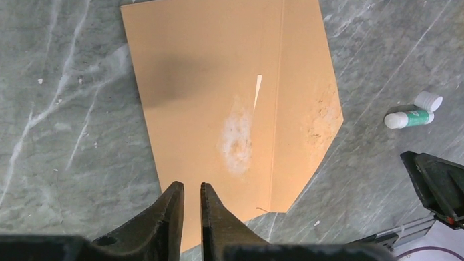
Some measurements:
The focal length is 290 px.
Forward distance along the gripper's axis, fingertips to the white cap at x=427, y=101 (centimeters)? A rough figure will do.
~18 cm.

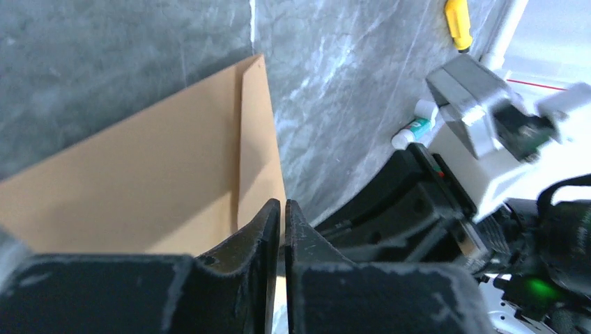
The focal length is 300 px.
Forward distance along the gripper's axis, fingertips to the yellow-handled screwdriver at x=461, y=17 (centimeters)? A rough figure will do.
~23 cm.

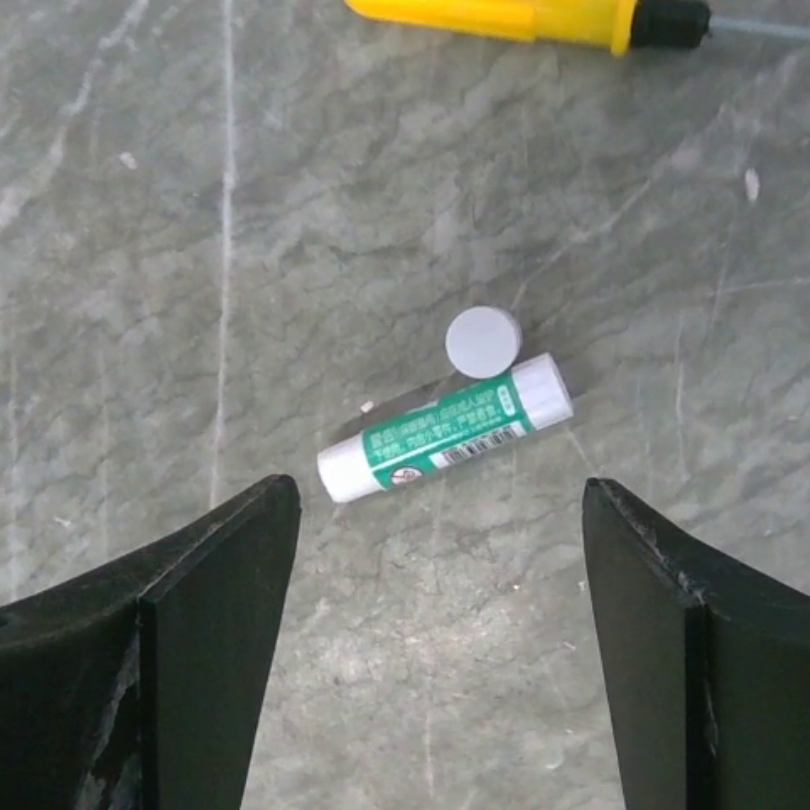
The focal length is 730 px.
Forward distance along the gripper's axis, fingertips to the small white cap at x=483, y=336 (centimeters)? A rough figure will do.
~6 cm.

